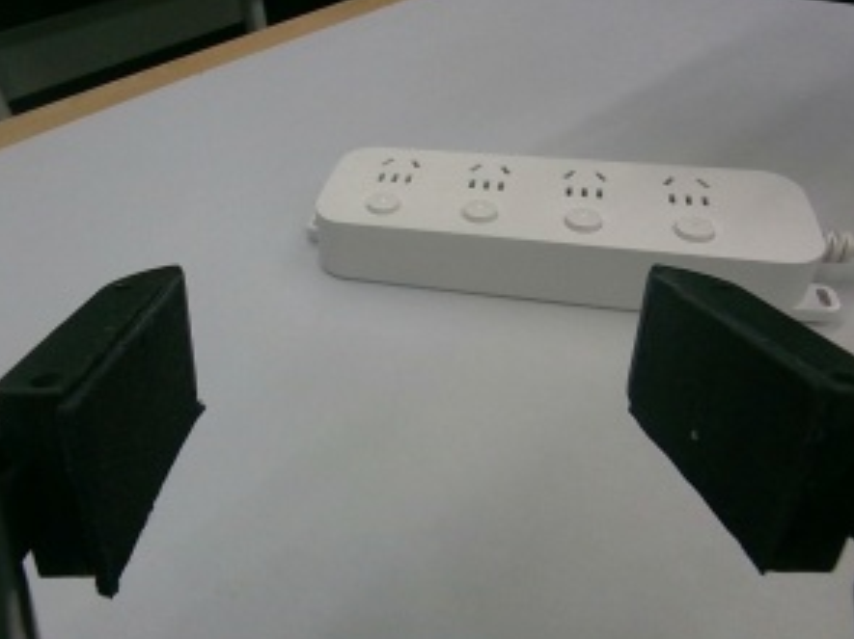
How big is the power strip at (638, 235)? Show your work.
True span ≈ 20.1 cm
Edges: (317, 216), (826, 247)
Span in the image = sqrt((826 - 317)^2 + (247 - 216)^2) = 510 px
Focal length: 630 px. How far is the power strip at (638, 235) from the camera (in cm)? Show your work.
Distance = focal length * true span / span in the image = 630 * 20.1 / 510 = 24.8 cm
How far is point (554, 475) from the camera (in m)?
0.211
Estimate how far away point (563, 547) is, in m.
0.192
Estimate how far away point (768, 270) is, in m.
0.237
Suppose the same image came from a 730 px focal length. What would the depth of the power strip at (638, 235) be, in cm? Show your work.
Distance = focal length * true span / span in the image = 730 * 20.1 / 510 = 28.8 cm
